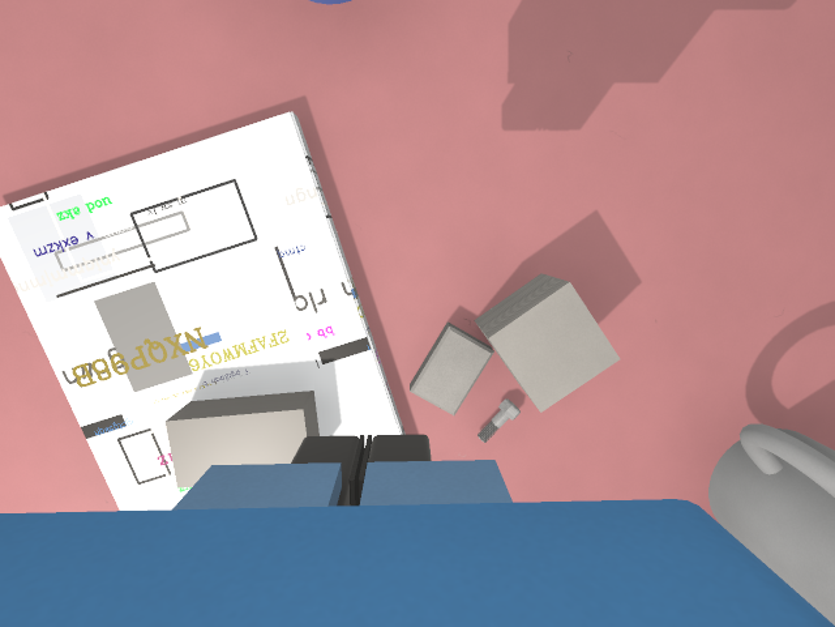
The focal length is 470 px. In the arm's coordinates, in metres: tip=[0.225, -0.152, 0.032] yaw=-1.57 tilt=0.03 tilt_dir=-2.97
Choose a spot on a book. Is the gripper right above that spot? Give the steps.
Book: at (195, 298)
Going straight down, the gripper lands at: (386, 337)
Gap right in the image ≈ -0.086 m
Gap up in the image ≈ 0.023 m
Image right, in the arm's axes = (cos(yaw), sin(yaw)) = (cos(-1.57), sin(-1.57)) = (0.001, -1.000)
Image up, in the arm's axes = (-sin(yaw), cos(yaw)) = (1.000, 0.001)
Move = gap right × image right + gap up × image up = -0.086 × (0.001, -1.000) + 0.023 × (1.000, 0.001) = (0.023, 0.086) m
New position = tip + move = (0.225, -0.152) + (0.023, 0.086) = (0.248, -0.066) m
Distance to move = √(0.023² + 0.086²) = 0.089 m
Lined up (within 0.02 m)? 0.089 ≥ 0.02, so no
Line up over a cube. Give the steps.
Cube: at (547, 340)
Going straight down, the gripper lands at: (386, 337)
Gap right in the image ≈ 0.068 m
Gap up in the image ≈ 0.008 m
Image right, in the arm's axes = (cos(yaw), sin(yaw)) = (cos(-1.57), sin(-1.57)) = (0.001, -1.000)
Image up, in the arm's axes = (-sin(yaw), cos(yaw)) = (1.000, 0.001)
Move = gap right × image right + gap up × image up = 0.068 × (0.001, -1.000) + 0.008 × (1.000, 0.001) = (0.008, -0.068) m
New position = tip + move = (0.225, -0.152) + (0.008, -0.068) = (0.233, -0.220) m
Distance to move = √(0.008² + (-0.068)²) = 0.068 m
Already lined up (within 0.02 m)? 0.068 ≥ 0.02, so no
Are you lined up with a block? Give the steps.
Block: at (450, 369)
Going straight down, the gripper lands at: (386, 337)
Gap right in the image ≈ 0.031 m
Gap up in the image ≈ -0.012 m
Image right, in the arm's axes = (cos(yaw), sin(yaw)) = (cos(-1.57), sin(-1.57)) = (0.001, -1.000)
Image up, in the arm's axes = (-sin(yaw), cos(yaw)) = (1.000, 0.001)
Move = gap right × image right + gap up × image up = 0.031 × (0.001, -1.000) + (-0.012) × (1.000, 0.001) = (-0.012, -0.031) m
New position = tip + move = (0.225, -0.152) + (-0.012, -0.031) = (0.213, -0.183) m
Distance to move = √((-0.012)² + (-0.031)²) = 0.033 m
Lined up (within 0.02 m)? 0.033 ≥ 0.02, so no
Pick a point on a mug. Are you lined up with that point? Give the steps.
Mug: at (782, 507)
Going straight down, the gripper lands at: (386, 337)
Gap right in the image ≈ 0.175 m
Gap up in the image ≈ -0.069 m
Image right, in the arm's axes = (cos(yaw), sin(yaw)) = (cos(-1.57), sin(-1.57)) = (0.001, -1.000)
Image up, in the arm's axes = (-sin(yaw), cos(yaw)) = (1.000, 0.001)
Move = gap right × image right + gap up × image up = 0.175 × (0.001, -1.000) + (-0.069) × (1.000, 0.001) = (-0.069, -0.175) m
New position = tip + move = (0.225, -0.152) + (-0.069, -0.175) = (0.156, -0.327) m
Distance to move = √((-0.069)² + (-0.175)²) = 0.188 m
Lined up (within 0.02 m)? 0.188 ≥ 0.02, so no
